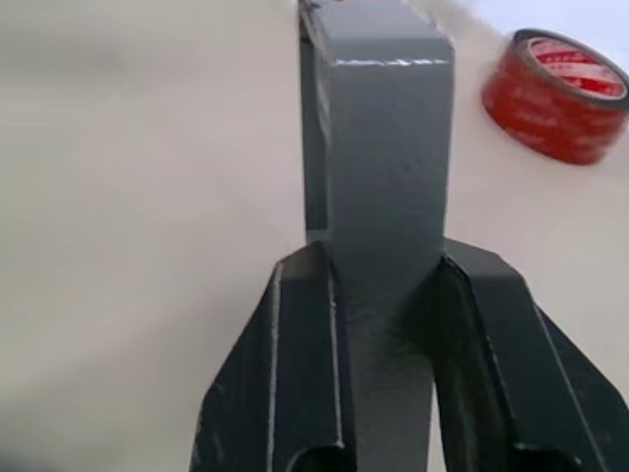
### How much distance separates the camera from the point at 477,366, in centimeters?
Approximately 6.9 cm.

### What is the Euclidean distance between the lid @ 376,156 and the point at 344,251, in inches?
Approximately 0.5 in.

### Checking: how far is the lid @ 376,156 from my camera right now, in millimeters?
Approximately 82 mm.

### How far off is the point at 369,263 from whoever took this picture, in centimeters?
Approximately 8.6 cm.

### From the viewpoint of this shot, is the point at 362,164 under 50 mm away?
No.

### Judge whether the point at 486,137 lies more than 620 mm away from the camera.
No.

